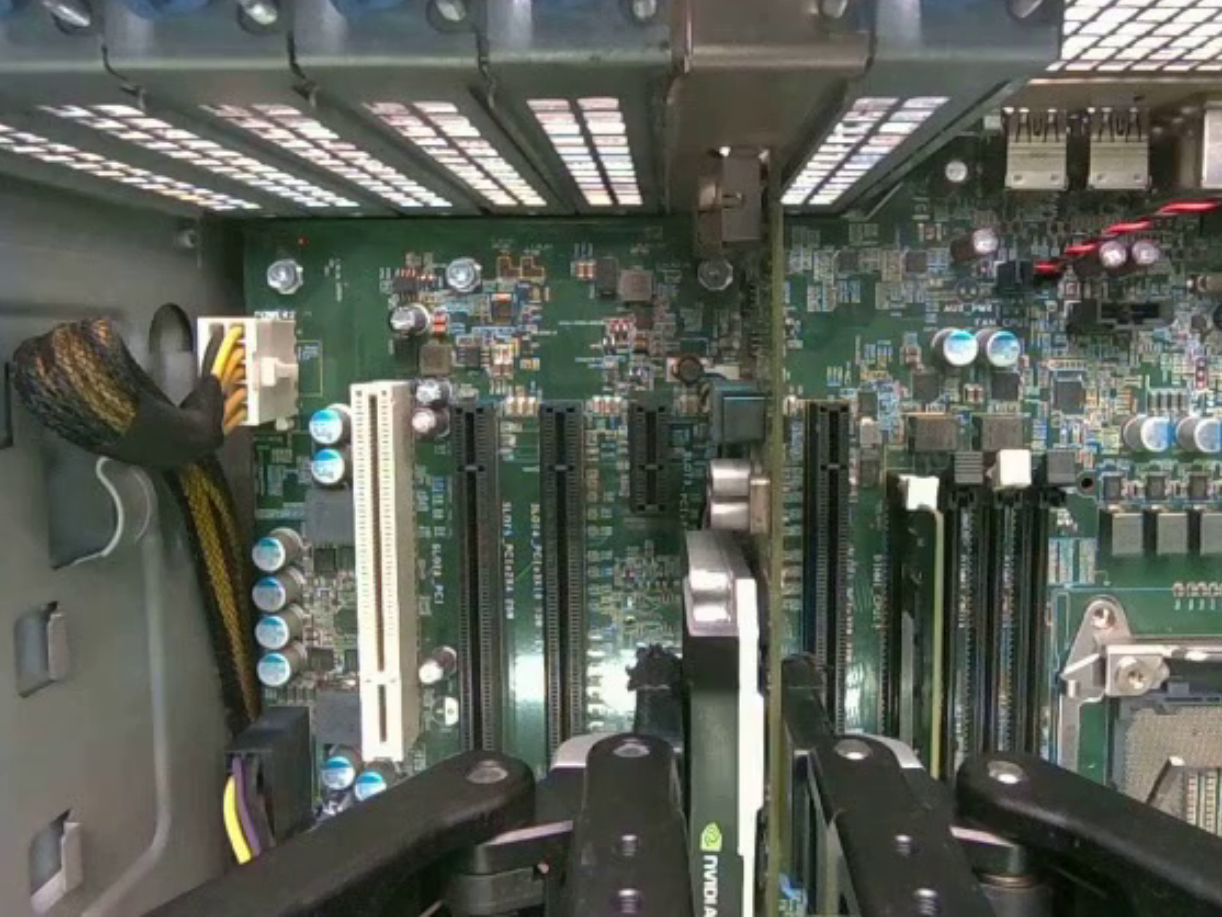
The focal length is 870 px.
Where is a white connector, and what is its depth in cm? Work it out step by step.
Location: (268, 336)
Opposite edges: (247, 317), (247, 424)
Apparent size = 424 - 317 = 107 px
True size ≈ 2.3 cm
Depth = focal length * true size / apparent size = 870 * 2.3 / 107 = 18.7 cm
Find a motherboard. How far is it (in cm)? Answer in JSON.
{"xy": [1078, 531], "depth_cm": 20.6}
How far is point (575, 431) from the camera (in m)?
0.20
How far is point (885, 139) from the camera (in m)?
0.13
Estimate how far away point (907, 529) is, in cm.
19.6
